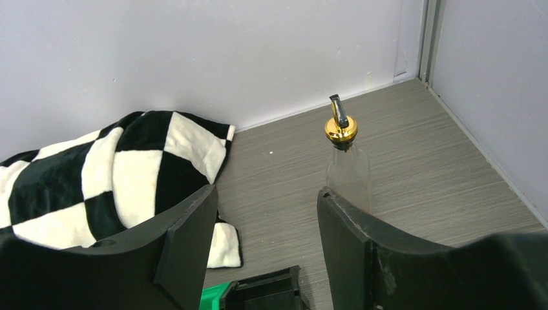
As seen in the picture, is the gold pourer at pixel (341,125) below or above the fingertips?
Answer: Above
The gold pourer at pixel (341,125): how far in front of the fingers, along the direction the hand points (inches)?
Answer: 5.0 inches
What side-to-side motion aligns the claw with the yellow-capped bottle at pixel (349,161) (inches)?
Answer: 3.8 inches right
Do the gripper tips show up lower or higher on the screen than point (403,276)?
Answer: Higher
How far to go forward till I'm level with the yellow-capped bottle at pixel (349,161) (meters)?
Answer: 0.126 meters
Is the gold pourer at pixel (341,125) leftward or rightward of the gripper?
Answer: Right
